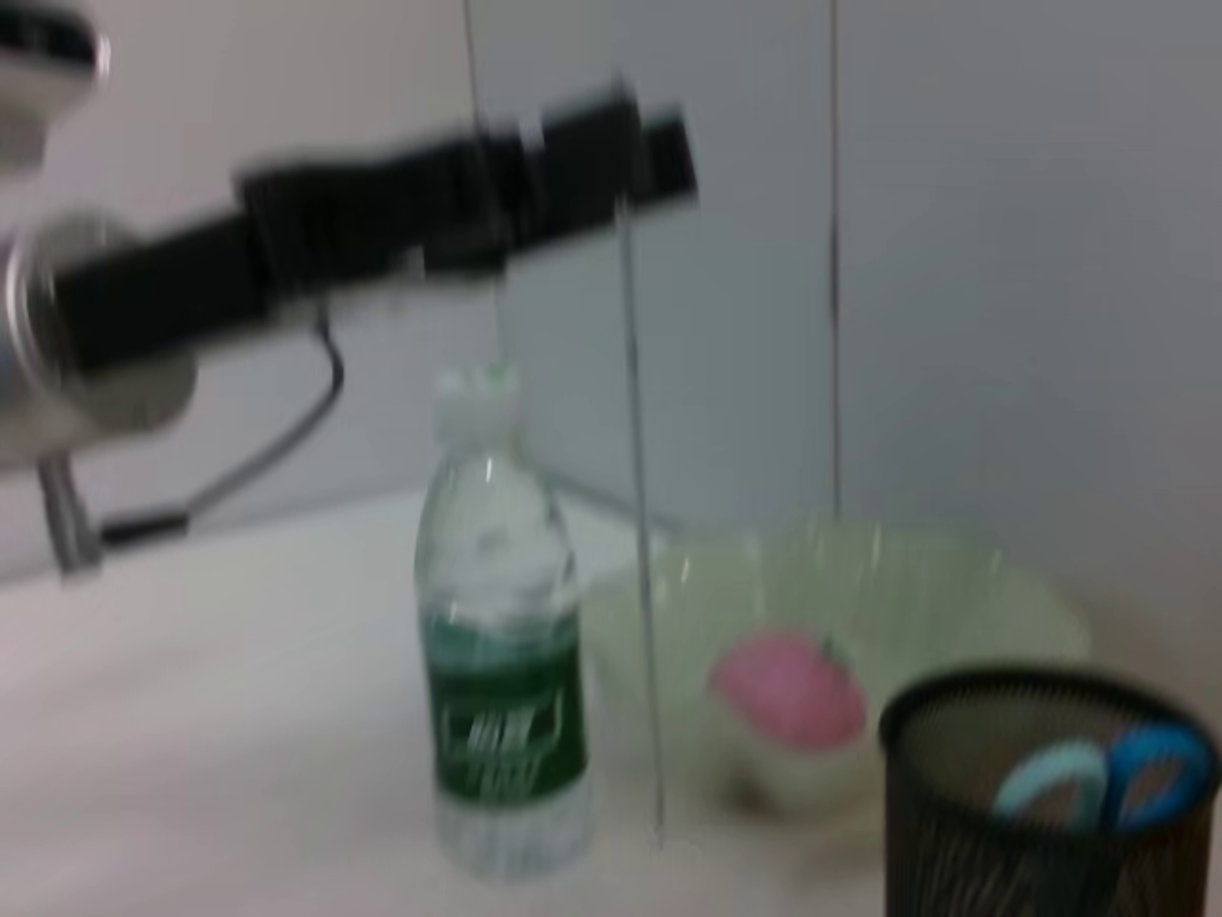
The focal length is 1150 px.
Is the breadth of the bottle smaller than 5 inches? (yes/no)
Yes
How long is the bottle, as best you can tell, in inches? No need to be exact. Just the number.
7
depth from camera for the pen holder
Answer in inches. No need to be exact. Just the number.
13
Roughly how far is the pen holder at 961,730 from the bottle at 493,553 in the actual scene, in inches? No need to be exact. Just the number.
6
